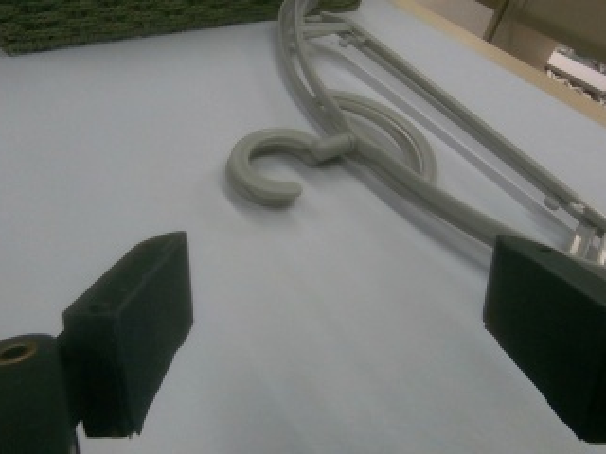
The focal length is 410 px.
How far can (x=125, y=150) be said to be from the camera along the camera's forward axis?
269mm

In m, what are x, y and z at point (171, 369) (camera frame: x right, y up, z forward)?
(-0.057, -0.062, 0.178)

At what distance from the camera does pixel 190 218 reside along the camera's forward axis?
0.24m

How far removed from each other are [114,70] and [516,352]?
349 millimetres

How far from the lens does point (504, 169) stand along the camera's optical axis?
312 mm

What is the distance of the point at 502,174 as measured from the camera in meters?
0.31

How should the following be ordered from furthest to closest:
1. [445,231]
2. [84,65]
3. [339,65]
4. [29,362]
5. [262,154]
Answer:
[339,65] → [84,65] → [262,154] → [445,231] → [29,362]

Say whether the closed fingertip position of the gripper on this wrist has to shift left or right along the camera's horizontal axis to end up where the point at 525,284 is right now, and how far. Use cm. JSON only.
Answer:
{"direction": "right", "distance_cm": 3.8}

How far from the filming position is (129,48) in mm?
359

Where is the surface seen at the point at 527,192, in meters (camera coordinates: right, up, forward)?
(0.161, 0.025, 0.296)

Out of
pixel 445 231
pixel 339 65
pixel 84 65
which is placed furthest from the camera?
pixel 339 65

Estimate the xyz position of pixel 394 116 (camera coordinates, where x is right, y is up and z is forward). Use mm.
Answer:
(70, 84, 312)

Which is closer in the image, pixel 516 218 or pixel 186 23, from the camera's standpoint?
pixel 516 218

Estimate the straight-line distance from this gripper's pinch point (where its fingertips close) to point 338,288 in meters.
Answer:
0.11

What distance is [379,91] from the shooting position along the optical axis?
0.37 meters

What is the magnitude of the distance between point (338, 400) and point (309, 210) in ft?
0.38

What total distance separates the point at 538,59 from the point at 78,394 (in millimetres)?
2006

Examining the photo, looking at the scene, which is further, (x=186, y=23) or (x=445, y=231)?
(x=186, y=23)

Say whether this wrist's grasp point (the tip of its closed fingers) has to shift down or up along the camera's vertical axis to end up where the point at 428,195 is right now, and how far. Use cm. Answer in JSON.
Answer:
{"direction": "up", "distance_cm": 2.6}

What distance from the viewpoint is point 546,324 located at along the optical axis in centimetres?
8.0

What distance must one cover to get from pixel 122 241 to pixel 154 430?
10.1cm

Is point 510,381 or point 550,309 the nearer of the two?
point 550,309

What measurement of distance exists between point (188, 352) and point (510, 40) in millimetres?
1870

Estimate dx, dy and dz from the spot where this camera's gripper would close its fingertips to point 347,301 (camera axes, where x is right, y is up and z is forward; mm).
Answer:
(15, -32, 101)

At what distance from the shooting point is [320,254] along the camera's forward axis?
0.760 ft

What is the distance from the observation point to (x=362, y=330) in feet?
0.67

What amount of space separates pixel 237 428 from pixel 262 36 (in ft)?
1.20
